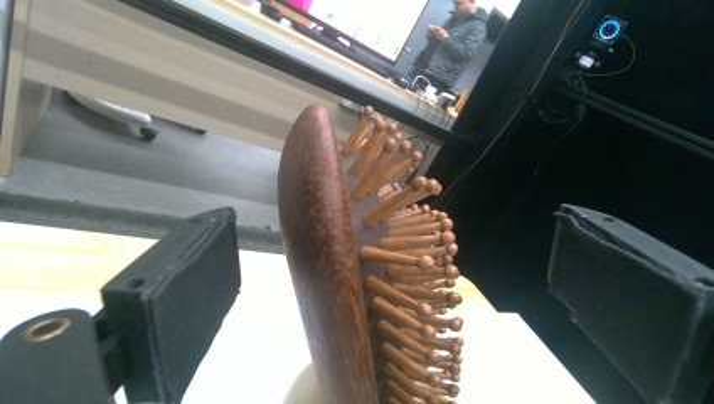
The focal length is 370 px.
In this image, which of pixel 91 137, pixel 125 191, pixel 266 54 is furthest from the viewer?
pixel 91 137

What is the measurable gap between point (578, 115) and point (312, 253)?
145.5cm

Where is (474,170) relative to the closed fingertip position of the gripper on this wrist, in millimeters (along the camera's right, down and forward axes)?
(412, -121, 1210)

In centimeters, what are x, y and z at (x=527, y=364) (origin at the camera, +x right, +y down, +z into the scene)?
(20.5, 19.5, 43.6)

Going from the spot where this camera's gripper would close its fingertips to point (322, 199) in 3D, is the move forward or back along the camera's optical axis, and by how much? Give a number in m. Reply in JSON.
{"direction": "back", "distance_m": 0.046}

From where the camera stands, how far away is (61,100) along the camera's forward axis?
1562mm

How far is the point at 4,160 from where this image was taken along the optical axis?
1065 millimetres

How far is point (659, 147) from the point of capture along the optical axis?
3.435 feet

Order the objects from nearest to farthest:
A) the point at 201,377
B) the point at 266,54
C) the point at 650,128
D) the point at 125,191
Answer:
the point at 201,377
the point at 266,54
the point at 650,128
the point at 125,191

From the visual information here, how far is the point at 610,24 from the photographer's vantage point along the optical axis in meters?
1.18

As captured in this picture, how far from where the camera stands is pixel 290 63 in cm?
93.2

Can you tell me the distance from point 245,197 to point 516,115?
1.15 meters

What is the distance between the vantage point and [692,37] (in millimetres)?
1038

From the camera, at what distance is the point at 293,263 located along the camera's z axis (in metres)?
0.07

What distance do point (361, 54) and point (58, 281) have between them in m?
1.54

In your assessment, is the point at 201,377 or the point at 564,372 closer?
the point at 201,377

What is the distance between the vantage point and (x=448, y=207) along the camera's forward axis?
1.38 m

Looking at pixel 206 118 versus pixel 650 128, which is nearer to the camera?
pixel 650 128

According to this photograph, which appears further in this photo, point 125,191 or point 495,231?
point 495,231

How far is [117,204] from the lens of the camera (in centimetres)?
121.8

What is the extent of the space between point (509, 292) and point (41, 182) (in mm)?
1638

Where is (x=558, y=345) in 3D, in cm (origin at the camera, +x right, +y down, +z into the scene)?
(65.5, 47.0, 118.6)

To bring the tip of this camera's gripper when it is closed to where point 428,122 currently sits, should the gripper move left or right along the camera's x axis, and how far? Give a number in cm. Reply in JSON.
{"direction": "right", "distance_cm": 22.5}

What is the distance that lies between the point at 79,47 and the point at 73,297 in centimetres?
107.1

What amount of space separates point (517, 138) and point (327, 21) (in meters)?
0.90

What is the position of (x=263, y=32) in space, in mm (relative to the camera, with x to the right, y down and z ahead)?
(-287, -516, 1108)

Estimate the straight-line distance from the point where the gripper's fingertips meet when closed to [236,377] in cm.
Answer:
19.8
